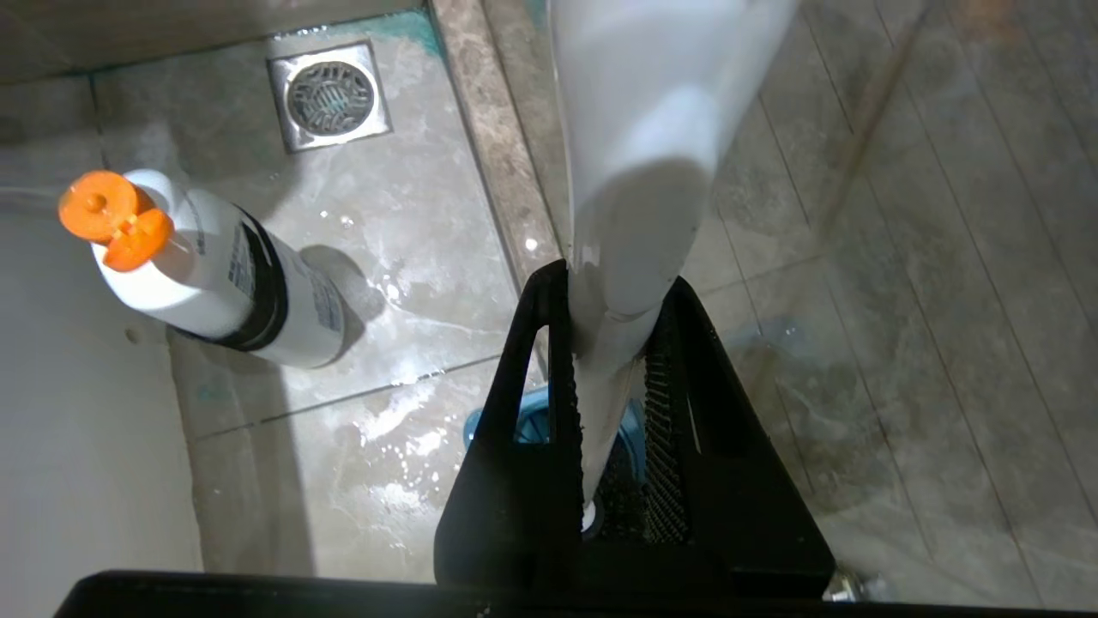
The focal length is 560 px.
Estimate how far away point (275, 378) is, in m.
0.479
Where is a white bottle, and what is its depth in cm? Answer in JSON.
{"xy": [196, 267], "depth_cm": 26.7}
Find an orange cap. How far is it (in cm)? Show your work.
Pixel: (108, 213)
Edge pixels: (93, 241), (141, 190)
Apparent span = √((141 − 93)² + (241 − 190)²) = 70 px
Real span ≈ 2.9 cm
Distance from the camera = focal length × real span ÷ apparent span = 560 × 2.9 ÷ 70 = 23.2 cm
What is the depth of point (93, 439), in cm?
36.4
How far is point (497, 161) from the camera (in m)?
0.483
